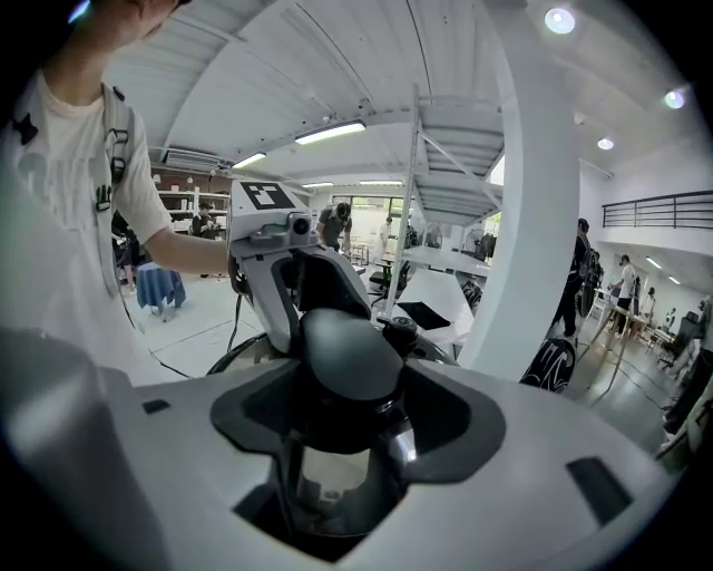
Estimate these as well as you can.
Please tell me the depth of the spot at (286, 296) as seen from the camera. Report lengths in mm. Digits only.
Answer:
124
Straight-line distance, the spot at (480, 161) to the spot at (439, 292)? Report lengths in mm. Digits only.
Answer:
1230
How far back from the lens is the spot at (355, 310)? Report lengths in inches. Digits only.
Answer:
5.8
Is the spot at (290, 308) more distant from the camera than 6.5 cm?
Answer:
yep
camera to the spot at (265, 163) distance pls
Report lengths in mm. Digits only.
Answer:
3815
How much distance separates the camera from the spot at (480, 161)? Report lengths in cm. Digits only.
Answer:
100.2
